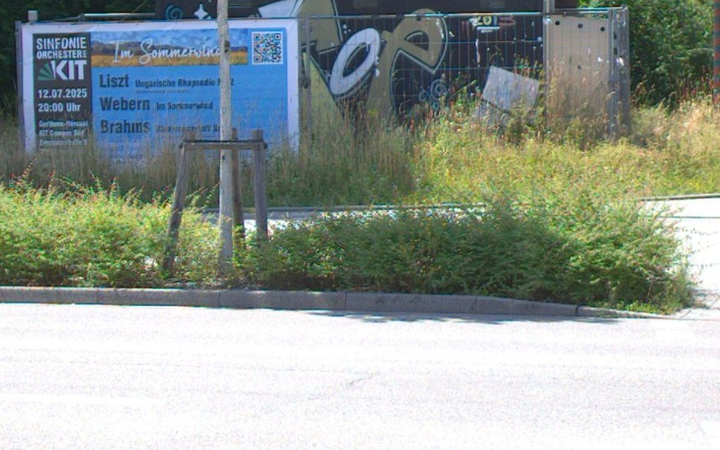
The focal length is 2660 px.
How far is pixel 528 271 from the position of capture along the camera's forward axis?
19972 millimetres

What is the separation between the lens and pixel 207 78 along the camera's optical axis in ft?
100

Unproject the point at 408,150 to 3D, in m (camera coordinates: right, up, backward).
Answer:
(0.53, 0.80, -28.85)

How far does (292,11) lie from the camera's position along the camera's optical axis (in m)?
31.3

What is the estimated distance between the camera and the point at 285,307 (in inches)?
792

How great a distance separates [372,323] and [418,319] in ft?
1.52

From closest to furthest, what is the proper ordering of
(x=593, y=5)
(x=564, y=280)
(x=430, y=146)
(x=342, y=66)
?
(x=564, y=280)
(x=430, y=146)
(x=342, y=66)
(x=593, y=5)

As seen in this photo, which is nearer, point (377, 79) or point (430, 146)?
point (430, 146)

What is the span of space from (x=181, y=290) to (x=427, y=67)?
36.6ft

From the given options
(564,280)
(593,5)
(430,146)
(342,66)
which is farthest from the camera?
(593,5)

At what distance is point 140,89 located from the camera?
30.8 m

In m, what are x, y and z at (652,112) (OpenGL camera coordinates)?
(3.70, 1.42, -33.55)

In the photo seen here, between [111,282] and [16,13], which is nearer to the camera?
[111,282]

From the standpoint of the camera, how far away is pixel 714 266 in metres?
22.4

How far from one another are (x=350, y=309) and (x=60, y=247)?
8.47 feet

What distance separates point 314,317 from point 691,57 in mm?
21637

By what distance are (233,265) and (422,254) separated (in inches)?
74.9

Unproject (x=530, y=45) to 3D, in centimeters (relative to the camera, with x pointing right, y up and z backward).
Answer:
(199, 208, -3092)

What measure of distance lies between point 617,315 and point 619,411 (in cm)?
551

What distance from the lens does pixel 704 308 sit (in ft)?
65.0

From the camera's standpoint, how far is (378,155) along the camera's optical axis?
2909cm

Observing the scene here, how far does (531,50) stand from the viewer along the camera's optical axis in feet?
102

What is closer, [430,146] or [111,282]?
[111,282]
